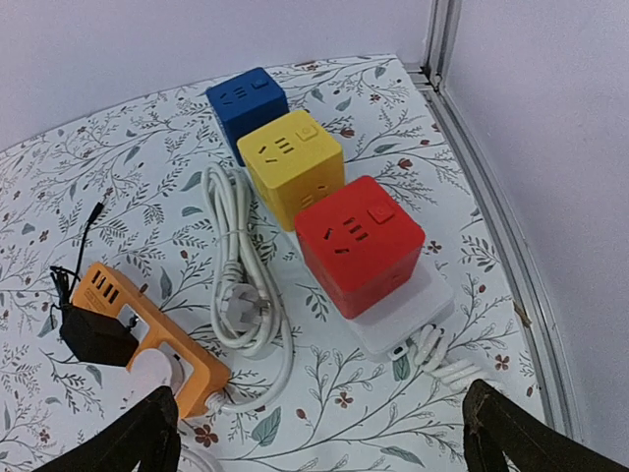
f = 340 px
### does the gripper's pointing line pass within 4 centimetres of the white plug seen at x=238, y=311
no

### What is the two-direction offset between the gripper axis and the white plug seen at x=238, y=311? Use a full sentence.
The sideways and vertical offset from the gripper's axis to the white plug seen at x=238, y=311 is 5.7 centimetres left and 6.2 centimetres down.

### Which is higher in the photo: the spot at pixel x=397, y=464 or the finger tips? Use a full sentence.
The finger tips are higher in the photo.

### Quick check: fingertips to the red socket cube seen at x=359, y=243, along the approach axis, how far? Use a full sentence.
The fingertips would come level with the red socket cube seen at x=359, y=243 after a forward move of 10.5 centimetres.

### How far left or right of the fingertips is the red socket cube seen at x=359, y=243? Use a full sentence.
Measured left/right from the fingertips, the red socket cube seen at x=359, y=243 sits 2.4 centimetres right.

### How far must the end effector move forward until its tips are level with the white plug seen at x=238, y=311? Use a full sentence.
Depth-wise, along the approach, the white plug seen at x=238, y=311 lies in front of the fingers by 12.7 centimetres.

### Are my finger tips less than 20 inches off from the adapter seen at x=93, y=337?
yes

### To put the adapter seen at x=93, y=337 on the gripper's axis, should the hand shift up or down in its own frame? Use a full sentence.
In the gripper's own frame, pointing straight at the adapter seen at x=93, y=337 requires the gripper to move down.

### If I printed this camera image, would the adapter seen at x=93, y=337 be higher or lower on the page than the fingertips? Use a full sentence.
The adapter seen at x=93, y=337 is higher in the camera image.

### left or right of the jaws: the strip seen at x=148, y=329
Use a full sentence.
To reach the strip seen at x=148, y=329, the hand has to go left.

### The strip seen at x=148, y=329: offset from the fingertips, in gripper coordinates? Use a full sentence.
Measured from the fingertips in the end effector's frame, the strip seen at x=148, y=329 lies 12.5 centimetres left, 7.1 centimetres down and 11.1 centimetres forward.

